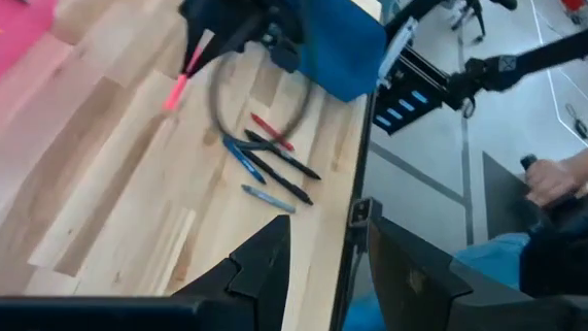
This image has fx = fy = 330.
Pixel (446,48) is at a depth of 287 cm.
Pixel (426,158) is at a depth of 215 cm.
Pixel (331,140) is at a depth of 59 cm.
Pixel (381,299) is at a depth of 9 cm.
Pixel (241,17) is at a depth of 33 cm.
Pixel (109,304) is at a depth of 4 cm.
